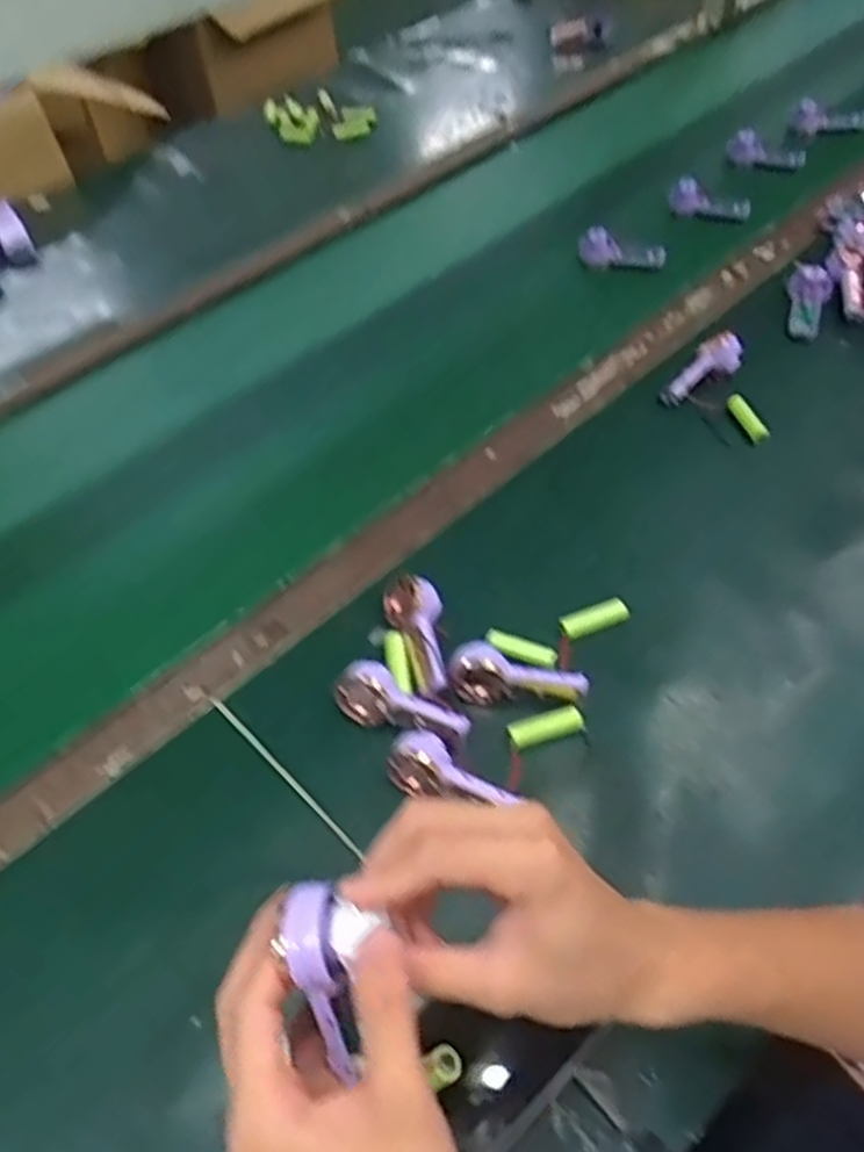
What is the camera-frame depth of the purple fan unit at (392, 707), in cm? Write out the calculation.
Edge pixels: (342, 672), (456, 744)
True size parallel to the image plane ≈ 9.4 cm
Apparent size = √((456 - 342)² + (744 - 672)²) = 135 px
Focal length ≈ 850 px
Depth = focal length × true size / apparent size = 850 × 9.4 / 135 = 59.2 cm
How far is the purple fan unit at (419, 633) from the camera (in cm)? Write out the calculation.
Edge pixels: (400, 577), (447, 688)
True size parallel to the image plane ≈ 8.9 cm
Apparent size = √((447 - 400)² + (688 - 577)²) = 121 px
Depth = focal length × true size / apparent size = 850 × 8.9 / 121 = 62.5 cm
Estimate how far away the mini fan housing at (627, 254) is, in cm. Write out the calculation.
Edge pixels: (577, 247), (665, 249)
True size parallel to the image plane ≈ 10.0 cm
Apparent size = √((665 - 577)² + (249 - 247)²) = 88 px
Depth = focal length × true size / apparent size = 850 × 10.0 / 88 = 96.6 cm
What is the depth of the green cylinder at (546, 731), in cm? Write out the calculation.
Edge pixels: (508, 740), (583, 717)
True size parallel to the image plane ≈ 5.4 cm
Apparent size = √((583 - 508)² + (740 - 717)²) = 78 px
Depth = focal length × true size / apparent size = 850 × 5.4 / 78 = 58.8 cm
